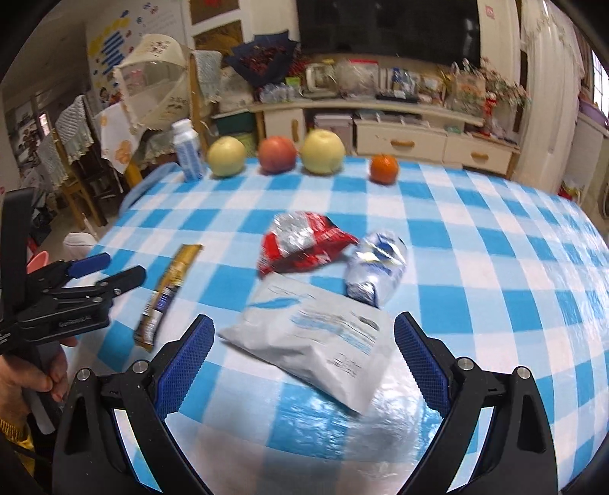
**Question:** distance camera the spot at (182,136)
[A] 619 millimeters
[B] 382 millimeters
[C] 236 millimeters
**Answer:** [B] 382 millimeters

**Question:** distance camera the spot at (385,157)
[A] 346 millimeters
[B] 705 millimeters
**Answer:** [A] 346 millimeters

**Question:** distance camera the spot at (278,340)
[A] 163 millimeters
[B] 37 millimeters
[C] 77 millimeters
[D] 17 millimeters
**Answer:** [A] 163 millimeters

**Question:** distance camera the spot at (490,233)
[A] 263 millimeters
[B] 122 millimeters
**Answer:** [A] 263 millimeters

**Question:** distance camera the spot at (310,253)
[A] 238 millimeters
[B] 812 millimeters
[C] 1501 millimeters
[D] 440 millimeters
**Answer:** [A] 238 millimeters

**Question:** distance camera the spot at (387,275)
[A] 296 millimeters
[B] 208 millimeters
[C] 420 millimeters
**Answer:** [B] 208 millimeters

